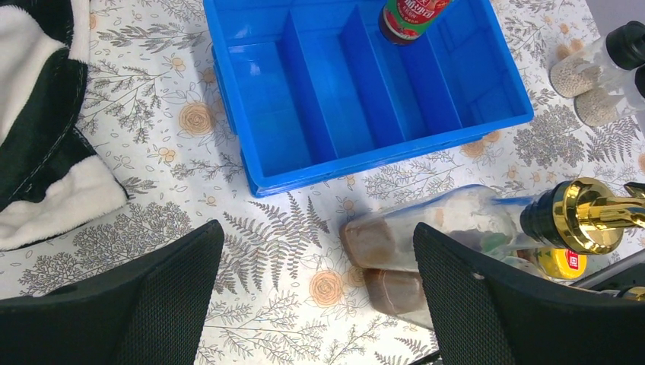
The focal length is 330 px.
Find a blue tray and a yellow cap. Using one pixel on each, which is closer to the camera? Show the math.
Blue tray: at (345, 103), depth ≈ 41.5 cm
Yellow cap: at (563, 264), depth ≈ 22.6 cm
Depths: 22.6 < 41.5
Answer: yellow cap
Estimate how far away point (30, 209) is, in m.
0.294
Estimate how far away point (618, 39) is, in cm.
44.9
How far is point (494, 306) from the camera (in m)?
0.081
